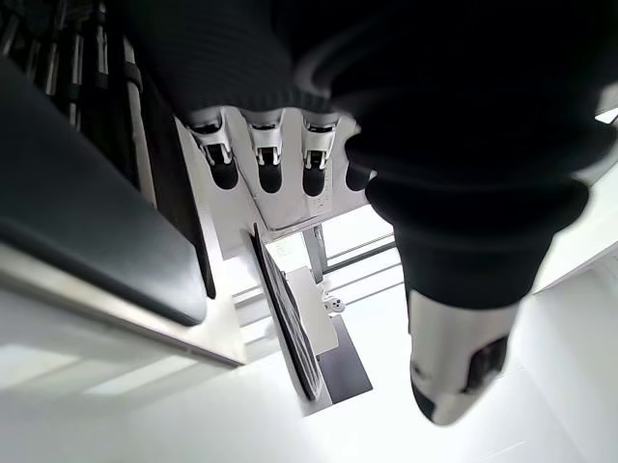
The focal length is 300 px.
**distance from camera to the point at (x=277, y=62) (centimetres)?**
6.6 cm

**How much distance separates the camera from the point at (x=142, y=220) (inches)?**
2.9 in

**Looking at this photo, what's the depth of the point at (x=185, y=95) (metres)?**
0.083 m

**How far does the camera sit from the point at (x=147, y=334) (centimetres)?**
7.0 cm

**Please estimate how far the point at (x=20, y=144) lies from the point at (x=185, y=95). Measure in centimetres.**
4.8 cm

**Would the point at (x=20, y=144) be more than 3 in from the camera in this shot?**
no

